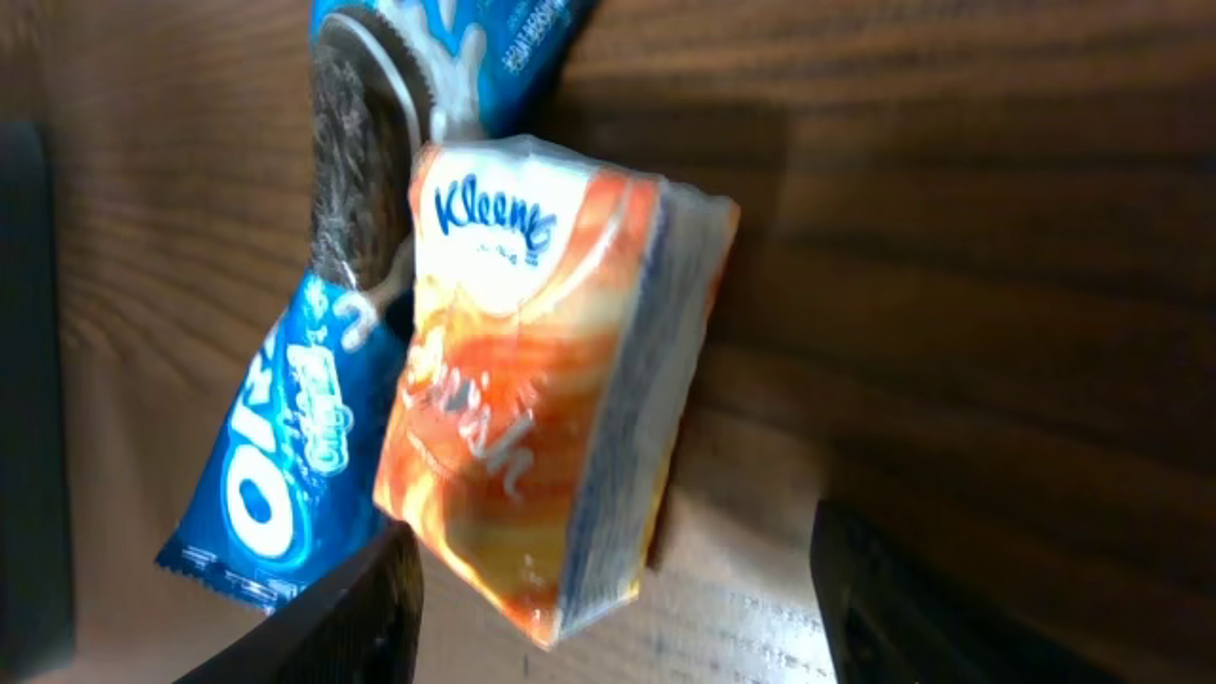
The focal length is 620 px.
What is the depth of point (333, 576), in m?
0.07
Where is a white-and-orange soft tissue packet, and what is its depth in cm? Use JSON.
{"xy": [572, 247], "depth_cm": 8.5}
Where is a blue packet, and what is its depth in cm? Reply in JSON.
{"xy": [432, 67], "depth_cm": 10.2}
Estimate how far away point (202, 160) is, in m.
0.21
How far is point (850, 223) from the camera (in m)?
0.09
